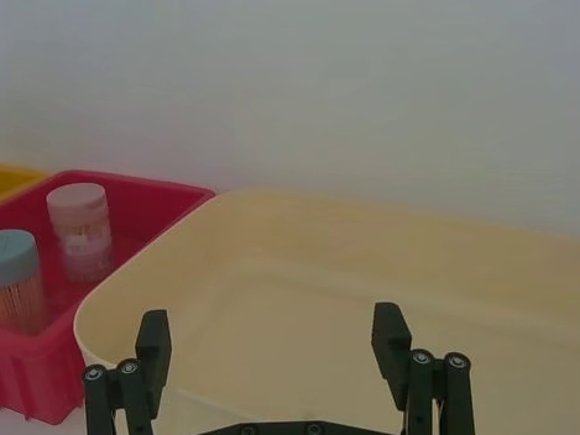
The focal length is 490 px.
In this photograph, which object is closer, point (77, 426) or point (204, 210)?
point (77, 426)

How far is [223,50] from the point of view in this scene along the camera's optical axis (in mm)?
427

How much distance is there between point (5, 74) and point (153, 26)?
184 millimetres

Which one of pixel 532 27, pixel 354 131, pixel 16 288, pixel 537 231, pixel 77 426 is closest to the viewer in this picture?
pixel 77 426

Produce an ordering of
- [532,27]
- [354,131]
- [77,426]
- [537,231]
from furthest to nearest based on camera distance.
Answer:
[354,131]
[537,231]
[532,27]
[77,426]

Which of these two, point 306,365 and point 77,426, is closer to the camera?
point 77,426

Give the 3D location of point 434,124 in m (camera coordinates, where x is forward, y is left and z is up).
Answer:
(0.415, -0.120, 0.078)

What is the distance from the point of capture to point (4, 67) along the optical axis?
481mm

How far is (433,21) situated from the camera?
38.1 centimetres

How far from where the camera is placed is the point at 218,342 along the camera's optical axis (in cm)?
37.5

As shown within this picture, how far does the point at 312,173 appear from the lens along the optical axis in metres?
0.460

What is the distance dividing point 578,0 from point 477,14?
0.210 feet

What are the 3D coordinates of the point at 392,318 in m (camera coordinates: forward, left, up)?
(0.170, -0.035, -0.035)

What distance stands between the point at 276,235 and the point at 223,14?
0.203m

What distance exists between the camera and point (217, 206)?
42.8 cm

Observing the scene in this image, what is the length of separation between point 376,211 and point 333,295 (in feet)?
0.273

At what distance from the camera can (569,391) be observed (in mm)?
349

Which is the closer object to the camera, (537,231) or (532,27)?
(532,27)

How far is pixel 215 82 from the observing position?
442mm

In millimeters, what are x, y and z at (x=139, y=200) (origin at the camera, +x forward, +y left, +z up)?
(482, 153, 17)

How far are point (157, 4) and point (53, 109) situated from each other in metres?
0.165

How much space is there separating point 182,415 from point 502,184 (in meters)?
0.330

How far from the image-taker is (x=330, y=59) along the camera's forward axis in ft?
1.348
